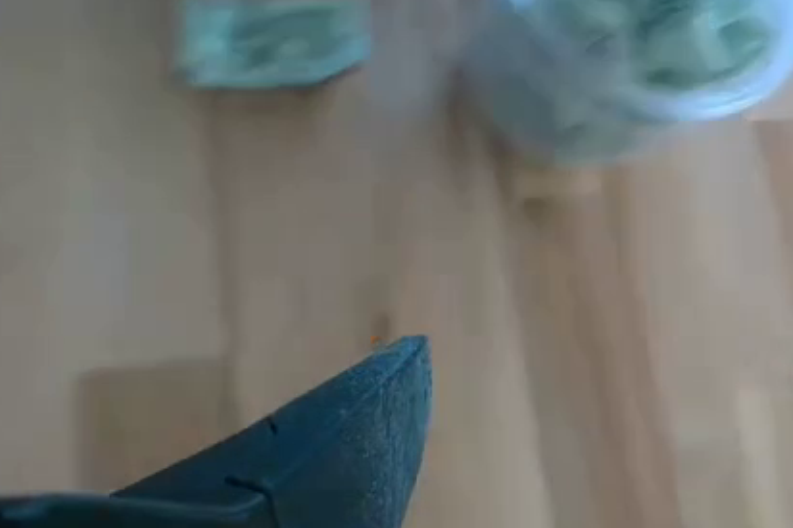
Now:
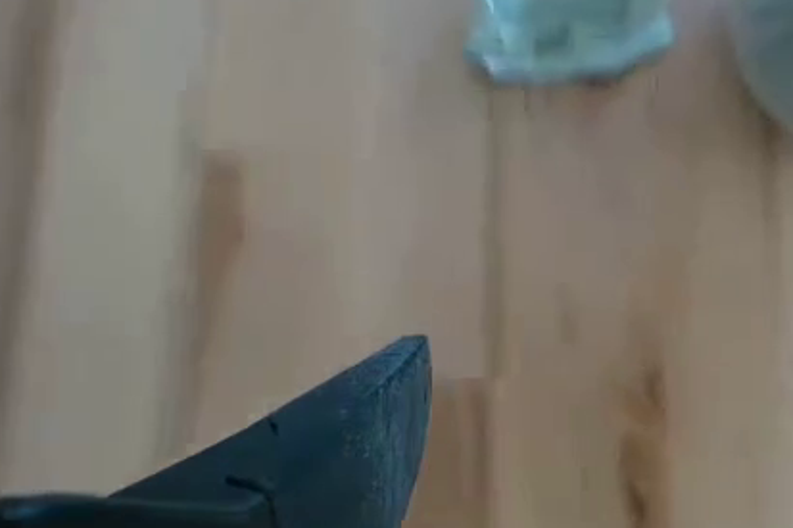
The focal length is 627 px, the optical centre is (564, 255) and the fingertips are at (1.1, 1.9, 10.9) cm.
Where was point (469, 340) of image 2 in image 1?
[205, 324]
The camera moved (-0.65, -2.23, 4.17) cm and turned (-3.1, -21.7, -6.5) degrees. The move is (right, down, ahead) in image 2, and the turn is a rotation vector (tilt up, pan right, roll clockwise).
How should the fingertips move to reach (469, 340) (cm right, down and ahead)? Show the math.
Match in image 1: (205, 324)
Lens distortion: small
Without the rotation = (205, 324) rotated by (3.1, 21.7, 6.5) degrees = (472, 260)
Parallax in y = 260 - 340 = -80 px
Pixels from centre = 260 - 255 = 5 px
Depth = (focal length * move down - pixels from centre * move ahead) / parallax = (627 * (-2.23) - 5 * 4.17) / (-80) = (-1398.21 - 20.85) / (-80) = -1419.06 / (-80) = 17.7 cm
Right of the camera = (x - centre x) * depth / focal length = (469 - 564) * 17.7 / 627 = -2.7 cm
Down from the camera = (y - centre y) * depth / focal length = (340 - 255) * 17.7 / 627 = 2.4 cm
Offset = (right, down, depth) - fingertips = (-2.7, 2.4, 17.7) - (1.1, 1.9, 10.9) = (-3.8, 0.5, 6.8) cm
Between the fingers? no
